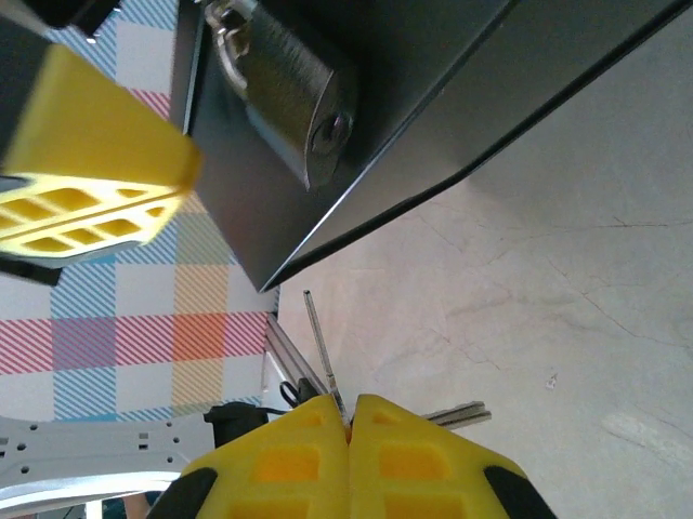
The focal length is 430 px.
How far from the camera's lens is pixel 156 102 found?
0.622 meters

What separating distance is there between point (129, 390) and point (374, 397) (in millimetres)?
747

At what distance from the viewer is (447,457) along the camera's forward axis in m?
0.066

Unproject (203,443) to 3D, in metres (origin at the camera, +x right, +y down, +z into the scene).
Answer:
(-0.137, 0.182, 0.419)

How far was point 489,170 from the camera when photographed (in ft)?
0.908

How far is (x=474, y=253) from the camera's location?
0.946ft

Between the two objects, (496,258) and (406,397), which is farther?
(406,397)

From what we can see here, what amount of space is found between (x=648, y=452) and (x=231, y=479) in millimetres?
204

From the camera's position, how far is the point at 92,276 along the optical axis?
2.121 feet

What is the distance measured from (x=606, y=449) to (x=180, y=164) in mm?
226

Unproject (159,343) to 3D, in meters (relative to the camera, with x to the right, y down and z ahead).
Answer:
(-0.306, 0.139, 0.713)

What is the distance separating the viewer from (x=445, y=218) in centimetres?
31.7

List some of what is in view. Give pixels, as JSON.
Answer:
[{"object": "thin silvery metal key", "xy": [322, 348]}, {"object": "small silvery-grey metal padlock", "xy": [284, 88]}]

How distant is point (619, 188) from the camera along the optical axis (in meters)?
0.199

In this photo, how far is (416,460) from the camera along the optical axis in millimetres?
71

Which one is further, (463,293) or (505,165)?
(463,293)

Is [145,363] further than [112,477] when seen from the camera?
Yes

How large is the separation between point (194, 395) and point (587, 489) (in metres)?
0.685
